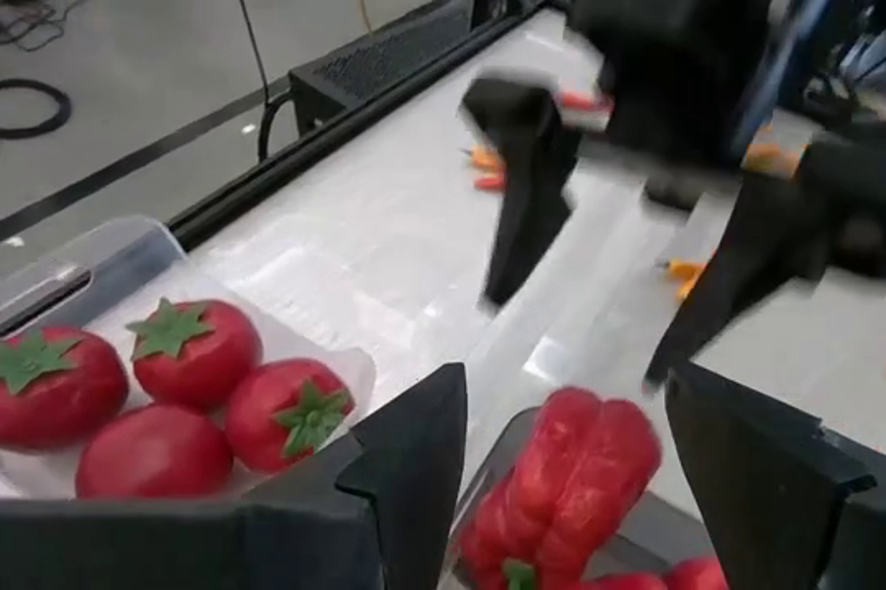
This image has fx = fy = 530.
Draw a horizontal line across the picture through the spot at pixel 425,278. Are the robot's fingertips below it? Yes
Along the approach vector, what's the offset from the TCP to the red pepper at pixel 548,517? 0.091 m
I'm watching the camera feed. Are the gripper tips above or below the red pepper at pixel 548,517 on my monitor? Above
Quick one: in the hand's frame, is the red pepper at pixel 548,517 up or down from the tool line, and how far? Down 0.115 m
